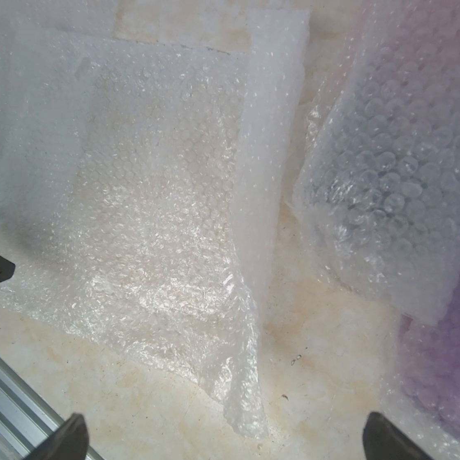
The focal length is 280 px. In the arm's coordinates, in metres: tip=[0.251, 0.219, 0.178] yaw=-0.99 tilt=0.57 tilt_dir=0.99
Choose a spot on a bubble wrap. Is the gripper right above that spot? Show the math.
Bubble wrap: at (405, 159)
Going straight down, the gripper lands at: (272, 325)
Gap right in the image ≈ 0.077 m
Gap up in the image ≈ 0.100 m
Image right, in the arm's axes = (cos(yaw), sin(yaw)) = (cos(-0.99), sin(-0.99)) = (0.549, -0.836)
Image up, in the arm's axes = (-sin(yaw), cos(yaw)) = (0.836, 0.549)
Move = gap right × image right + gap up × image up = 0.077 × (0.549, -0.836) + 0.100 × (0.836, 0.549) = (0.126, -0.009) m
Goal = tip + move = (0.251, 0.219) + (0.126, -0.009) = (0.377, 0.210) m
Distance to move = √(0.126² + (-0.009)²) = 0.126 m
Lined up (within 0.02 m)? 0.126 ≥ 0.02, so no
